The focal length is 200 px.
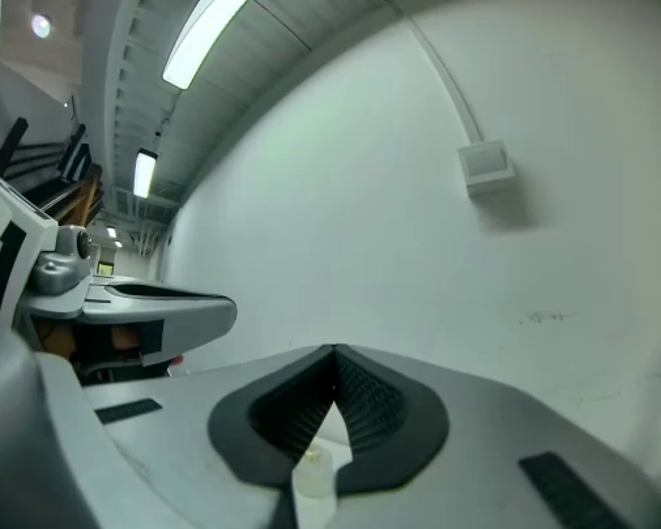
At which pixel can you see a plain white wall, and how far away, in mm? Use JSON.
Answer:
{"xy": [344, 209], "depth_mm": 484}

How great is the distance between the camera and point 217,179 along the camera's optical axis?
1.261m

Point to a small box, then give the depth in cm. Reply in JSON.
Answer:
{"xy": [485, 166], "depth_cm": 24.9}

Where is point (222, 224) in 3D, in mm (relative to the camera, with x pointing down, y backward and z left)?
(-217, -1008, 604)

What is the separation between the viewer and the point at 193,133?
1417 millimetres

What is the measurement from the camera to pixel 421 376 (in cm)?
7.4

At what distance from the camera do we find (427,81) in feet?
1.154

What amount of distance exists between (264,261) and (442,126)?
661 mm

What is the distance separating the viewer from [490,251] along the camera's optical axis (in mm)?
275

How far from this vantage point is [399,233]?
38.6cm

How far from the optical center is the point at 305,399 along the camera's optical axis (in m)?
0.086

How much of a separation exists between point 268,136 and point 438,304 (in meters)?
1.015

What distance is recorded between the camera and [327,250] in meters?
0.503

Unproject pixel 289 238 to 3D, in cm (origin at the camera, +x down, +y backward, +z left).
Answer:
(-8.1, -60.8, 13.0)

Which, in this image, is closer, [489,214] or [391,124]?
[489,214]

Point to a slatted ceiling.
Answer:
(303,25)

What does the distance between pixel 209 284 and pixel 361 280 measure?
0.954 metres

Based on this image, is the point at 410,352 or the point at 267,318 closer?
the point at 410,352

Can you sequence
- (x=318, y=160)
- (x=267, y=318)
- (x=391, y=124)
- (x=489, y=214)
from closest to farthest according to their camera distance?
1. (x=489, y=214)
2. (x=391, y=124)
3. (x=318, y=160)
4. (x=267, y=318)

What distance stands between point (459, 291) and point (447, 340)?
0.087 meters
